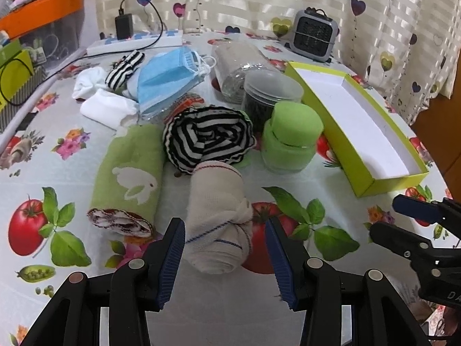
Compared with the spot now at the image centre, does the power strip slip out of the picture earlier or later when the camera turns left?
Later
An instruction says 'move ___ from the green jar at (291, 139) to reach the power strip' in the camera's view. Which word would make it wrong, right or left?
Right
If the picture were rotated 90 degrees to the left, would the small striped sock at (126, 69) sit below or above the black-and-white striped roll at (208, 139)?
Below
